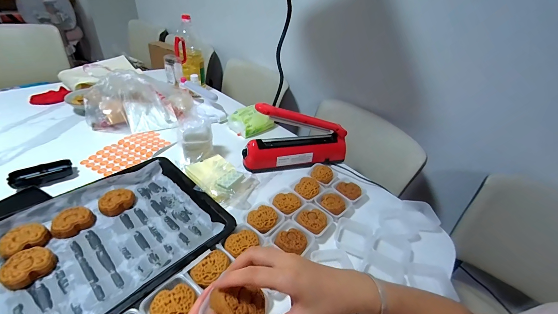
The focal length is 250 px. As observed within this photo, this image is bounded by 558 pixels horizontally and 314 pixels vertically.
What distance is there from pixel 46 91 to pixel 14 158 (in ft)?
1.15

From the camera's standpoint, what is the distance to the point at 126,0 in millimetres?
2098

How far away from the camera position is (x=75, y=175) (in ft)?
1.96

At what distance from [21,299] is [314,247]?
19.27 inches

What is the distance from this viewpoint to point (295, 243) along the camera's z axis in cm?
48.8

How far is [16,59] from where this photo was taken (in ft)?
4.12

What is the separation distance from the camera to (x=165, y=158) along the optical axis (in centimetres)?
63.5

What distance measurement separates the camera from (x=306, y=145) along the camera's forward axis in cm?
71.9

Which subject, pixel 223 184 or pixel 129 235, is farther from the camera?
pixel 223 184

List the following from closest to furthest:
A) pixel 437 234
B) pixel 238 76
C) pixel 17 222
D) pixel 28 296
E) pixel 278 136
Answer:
pixel 28 296 < pixel 17 222 < pixel 437 234 < pixel 278 136 < pixel 238 76

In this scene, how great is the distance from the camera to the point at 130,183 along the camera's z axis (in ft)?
1.91

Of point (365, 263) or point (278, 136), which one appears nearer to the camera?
point (365, 263)

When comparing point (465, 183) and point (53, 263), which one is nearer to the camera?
point (53, 263)

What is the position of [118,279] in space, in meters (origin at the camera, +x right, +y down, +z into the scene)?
(-0.272, 0.208, 0.422)

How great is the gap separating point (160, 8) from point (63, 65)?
63.2 centimetres

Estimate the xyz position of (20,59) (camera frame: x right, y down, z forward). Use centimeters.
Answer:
(-131.3, -49.5, 126.5)

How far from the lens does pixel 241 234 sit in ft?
1.59

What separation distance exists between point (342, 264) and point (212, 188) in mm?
327

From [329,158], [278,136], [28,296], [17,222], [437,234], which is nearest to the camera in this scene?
[28,296]

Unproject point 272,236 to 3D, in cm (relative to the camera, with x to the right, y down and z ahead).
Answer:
(-1.4, 16.0, 49.8)

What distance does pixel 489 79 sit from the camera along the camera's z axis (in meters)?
0.53

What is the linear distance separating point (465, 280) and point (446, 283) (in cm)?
52.9

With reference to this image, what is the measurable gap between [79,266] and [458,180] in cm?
101.9
